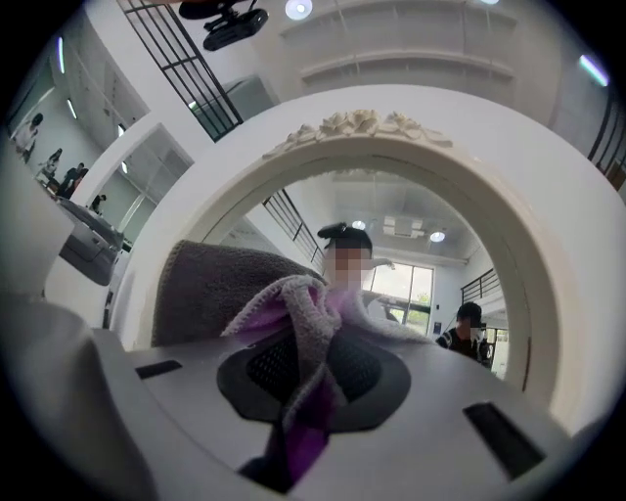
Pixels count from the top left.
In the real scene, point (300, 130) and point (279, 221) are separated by 351.9 centimeters, point to point.
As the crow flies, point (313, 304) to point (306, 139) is 26.3 centimeters.
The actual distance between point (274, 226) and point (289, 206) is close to 73.8 centimeters.
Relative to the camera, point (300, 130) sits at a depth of 22.7 centimeters.
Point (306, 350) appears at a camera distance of 8.5 centimeters.
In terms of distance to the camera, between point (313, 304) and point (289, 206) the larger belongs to point (289, 206).
